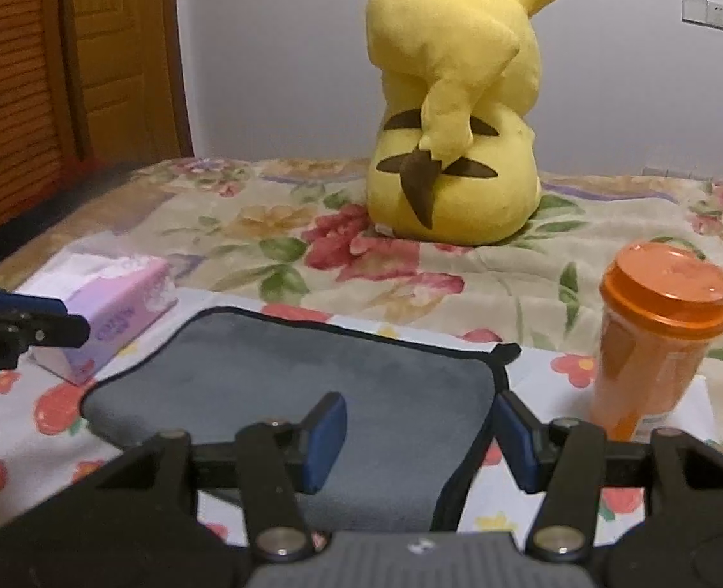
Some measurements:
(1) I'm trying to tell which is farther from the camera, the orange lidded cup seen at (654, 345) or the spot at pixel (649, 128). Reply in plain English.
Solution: Ranking the orange lidded cup seen at (654, 345) and the spot at pixel (649, 128) by depth, the farther comes out as the spot at pixel (649, 128).
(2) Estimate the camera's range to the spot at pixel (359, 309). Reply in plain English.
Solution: Looking through the camera, the spot at pixel (359, 309) is about 510 millimeters away.
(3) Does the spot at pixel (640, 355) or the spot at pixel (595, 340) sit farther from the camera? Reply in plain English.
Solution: Ranking the spot at pixel (640, 355) and the spot at pixel (595, 340) by depth, the farther comes out as the spot at pixel (595, 340).
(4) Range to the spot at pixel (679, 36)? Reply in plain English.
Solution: Judging by eye, the spot at pixel (679, 36) is 1084 millimeters from the camera.
